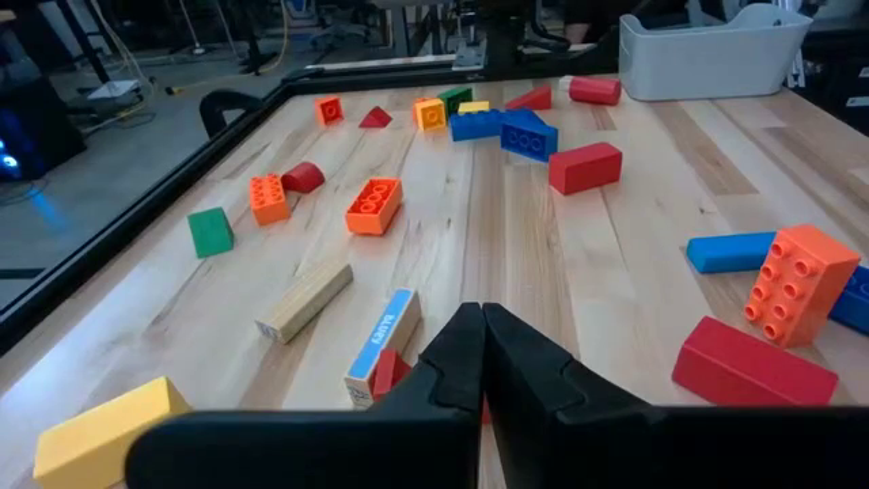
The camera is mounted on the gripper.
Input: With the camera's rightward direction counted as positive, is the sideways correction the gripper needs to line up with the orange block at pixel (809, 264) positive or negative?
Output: Positive.
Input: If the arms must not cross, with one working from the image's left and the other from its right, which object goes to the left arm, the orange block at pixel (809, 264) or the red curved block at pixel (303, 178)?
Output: The red curved block.
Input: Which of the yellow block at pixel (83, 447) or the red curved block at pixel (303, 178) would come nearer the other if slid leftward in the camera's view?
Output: The red curved block.
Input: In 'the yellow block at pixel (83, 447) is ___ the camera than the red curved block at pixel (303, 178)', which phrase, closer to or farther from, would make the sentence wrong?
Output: Farther from.
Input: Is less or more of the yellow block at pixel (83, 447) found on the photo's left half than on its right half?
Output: More.
